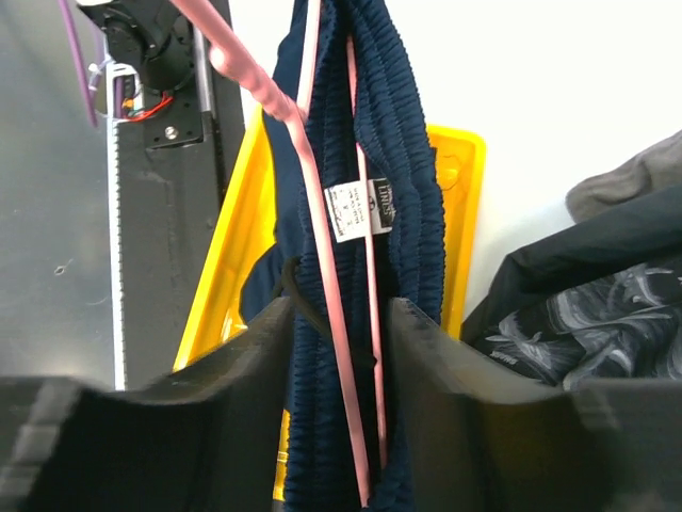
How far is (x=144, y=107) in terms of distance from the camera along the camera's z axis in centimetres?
51.5

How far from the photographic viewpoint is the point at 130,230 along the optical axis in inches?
18.78

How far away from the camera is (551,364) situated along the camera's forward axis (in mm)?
370

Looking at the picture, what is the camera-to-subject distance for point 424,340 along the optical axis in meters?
0.10

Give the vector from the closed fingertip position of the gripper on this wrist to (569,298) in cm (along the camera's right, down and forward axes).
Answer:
(15.6, 1.0, 13.7)

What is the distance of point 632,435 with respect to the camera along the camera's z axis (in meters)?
0.03

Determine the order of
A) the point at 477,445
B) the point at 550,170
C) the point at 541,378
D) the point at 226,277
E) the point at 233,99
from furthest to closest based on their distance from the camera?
the point at 233,99 > the point at 550,170 > the point at 226,277 > the point at 541,378 > the point at 477,445

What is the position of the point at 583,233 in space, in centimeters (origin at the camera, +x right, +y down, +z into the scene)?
(16.6, -1.8, 29.0)

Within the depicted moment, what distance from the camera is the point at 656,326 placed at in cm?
27.3

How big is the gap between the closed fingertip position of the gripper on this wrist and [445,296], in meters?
0.27

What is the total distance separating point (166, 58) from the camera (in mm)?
465

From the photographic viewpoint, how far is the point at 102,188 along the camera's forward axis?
493 millimetres

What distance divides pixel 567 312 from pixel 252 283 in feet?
0.96

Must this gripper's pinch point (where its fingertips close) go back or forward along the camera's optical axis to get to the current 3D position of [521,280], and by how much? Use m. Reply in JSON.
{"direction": "forward", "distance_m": 0.213}

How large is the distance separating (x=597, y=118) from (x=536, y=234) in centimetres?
16.8

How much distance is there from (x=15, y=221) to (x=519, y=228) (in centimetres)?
58.5

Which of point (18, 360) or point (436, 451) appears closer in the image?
point (436, 451)

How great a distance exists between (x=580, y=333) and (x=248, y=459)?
0.33 meters

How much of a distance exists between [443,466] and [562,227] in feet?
1.52

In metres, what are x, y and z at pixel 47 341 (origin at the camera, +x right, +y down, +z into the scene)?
(-0.325, 0.090, 0.449)

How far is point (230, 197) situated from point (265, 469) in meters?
0.36

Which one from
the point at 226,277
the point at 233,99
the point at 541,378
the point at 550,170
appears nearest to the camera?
the point at 541,378

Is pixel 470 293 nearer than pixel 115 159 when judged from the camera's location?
Yes

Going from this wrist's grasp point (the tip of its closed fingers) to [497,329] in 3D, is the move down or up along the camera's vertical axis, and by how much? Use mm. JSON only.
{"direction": "down", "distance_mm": 44}

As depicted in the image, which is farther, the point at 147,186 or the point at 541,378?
the point at 147,186

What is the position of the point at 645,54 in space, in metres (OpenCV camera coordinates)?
(0.371, -0.252, 0.511)

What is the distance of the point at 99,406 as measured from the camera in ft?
0.12
